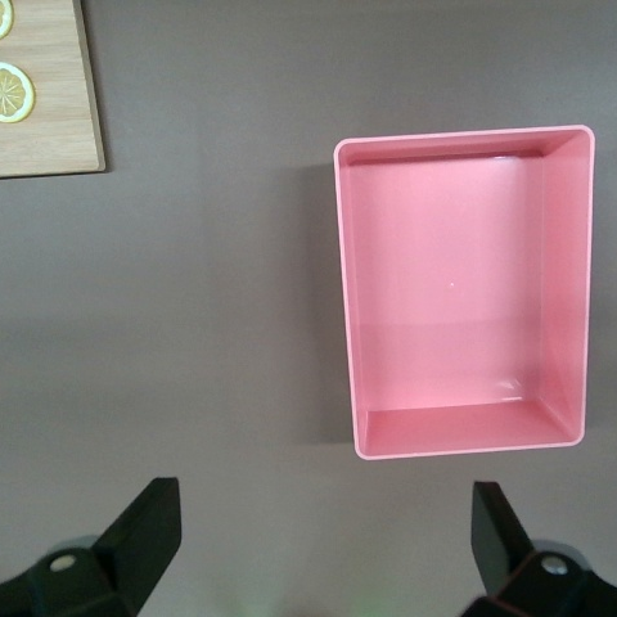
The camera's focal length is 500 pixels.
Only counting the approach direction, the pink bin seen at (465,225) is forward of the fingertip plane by 41.6 centimeters.
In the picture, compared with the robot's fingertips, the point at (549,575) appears lower.
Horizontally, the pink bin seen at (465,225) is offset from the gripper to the right.
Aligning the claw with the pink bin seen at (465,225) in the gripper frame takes 13.0 centimeters right and 10.9 centimeters up.
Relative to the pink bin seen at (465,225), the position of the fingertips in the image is lower.
